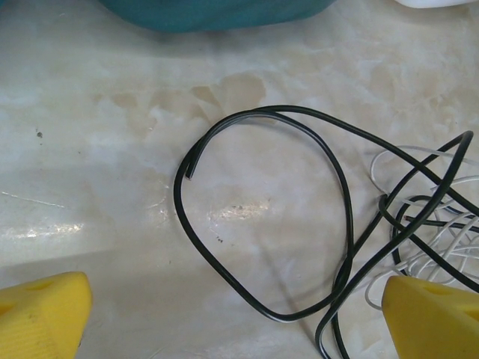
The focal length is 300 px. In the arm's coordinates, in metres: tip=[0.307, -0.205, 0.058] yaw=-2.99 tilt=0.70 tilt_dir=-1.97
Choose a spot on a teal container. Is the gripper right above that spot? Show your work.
Teal container: pixel (160, 15)
Spot straight below the gripper: (197, 268)
Gap right in the image ~ -0.025 m
Gap up in the image ~ 0.101 m
Image right, in the arm's axes = (cos(yaw), sin(yaw)) = (cos(-2.99), sin(-2.99)) = (-0.989, -0.151)
Image up, in the arm's axes = (-sin(yaw), cos(yaw)) = (0.151, -0.989)
Move = gap right * image right + gap up * image up = -0.025 * (-0.989, -0.151) + 0.101 * (0.151, -0.989) = (0.040, -0.096) m
New position = tip + move = (0.307, -0.205) + (0.040, -0.096) = (0.347, -0.301) m
Length of the move = sqrt(0.040**2 + (-0.096)**2) = 0.104 m
Lined up (within 0.02 m)? 0.104 >= 0.02, so no
